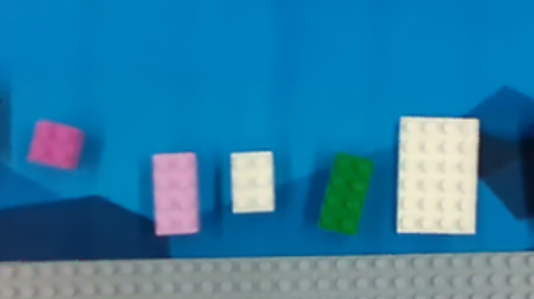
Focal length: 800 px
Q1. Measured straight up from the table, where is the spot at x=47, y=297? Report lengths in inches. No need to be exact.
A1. Its height is 0 in.

